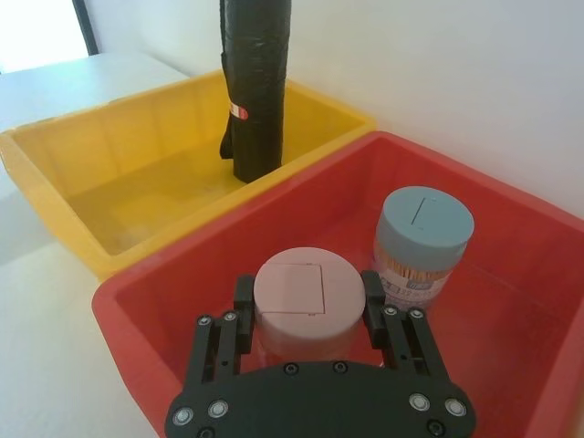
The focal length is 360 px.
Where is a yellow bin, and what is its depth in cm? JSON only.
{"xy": [122, 175], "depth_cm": 33.8}
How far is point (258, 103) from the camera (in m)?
0.28
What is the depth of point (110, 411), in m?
0.19
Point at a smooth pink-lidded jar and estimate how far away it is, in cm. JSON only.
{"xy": [308, 291], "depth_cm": 15.9}
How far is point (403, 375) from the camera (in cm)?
11.0
